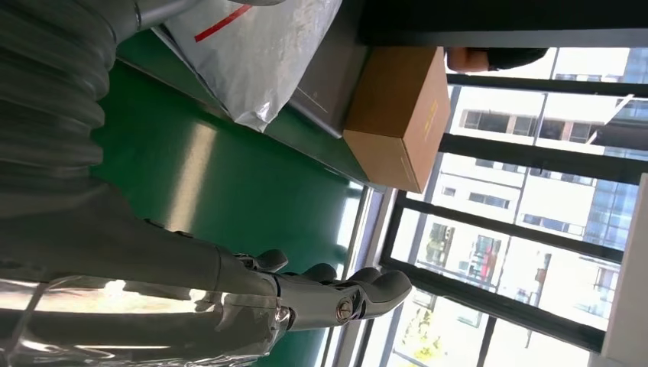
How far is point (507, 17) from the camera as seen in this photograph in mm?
394

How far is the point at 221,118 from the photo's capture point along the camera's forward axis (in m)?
0.397

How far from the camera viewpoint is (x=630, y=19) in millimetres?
339

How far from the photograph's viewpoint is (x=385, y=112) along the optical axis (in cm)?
52.6

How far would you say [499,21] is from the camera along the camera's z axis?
1.304ft

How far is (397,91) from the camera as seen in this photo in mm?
521

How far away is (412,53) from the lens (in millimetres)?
519

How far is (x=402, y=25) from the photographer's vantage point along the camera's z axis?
0.459 meters

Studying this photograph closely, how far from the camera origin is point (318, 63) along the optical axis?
1.396ft
